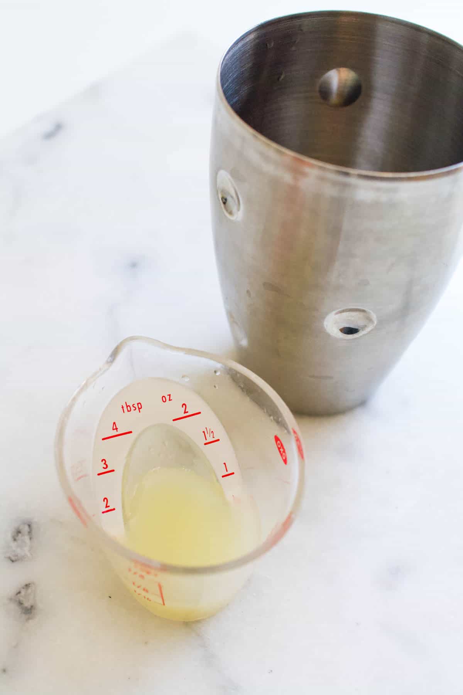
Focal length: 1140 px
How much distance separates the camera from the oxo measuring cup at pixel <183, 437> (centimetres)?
30.3
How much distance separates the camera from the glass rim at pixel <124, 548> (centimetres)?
25.2
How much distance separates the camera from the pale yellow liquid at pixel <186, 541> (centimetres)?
28.4
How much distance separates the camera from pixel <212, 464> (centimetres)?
30.1
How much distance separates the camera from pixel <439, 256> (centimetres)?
27.8
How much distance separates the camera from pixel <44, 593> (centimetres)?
28.7
